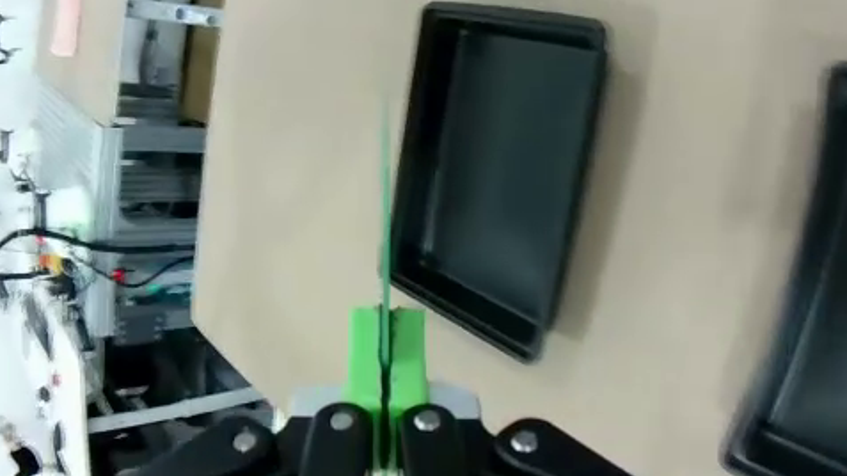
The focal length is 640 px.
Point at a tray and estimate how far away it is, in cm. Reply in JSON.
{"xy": [505, 98], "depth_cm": 38.5}
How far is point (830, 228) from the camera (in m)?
0.235
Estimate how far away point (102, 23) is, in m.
1.527
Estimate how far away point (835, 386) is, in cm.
22.9
